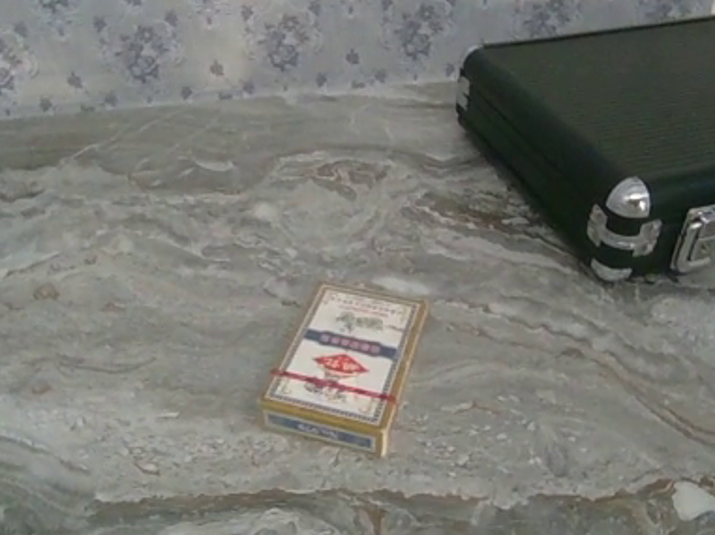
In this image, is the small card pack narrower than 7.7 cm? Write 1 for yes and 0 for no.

1

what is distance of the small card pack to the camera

33.3 cm.

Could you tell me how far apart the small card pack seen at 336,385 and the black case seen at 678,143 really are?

23.7 cm.

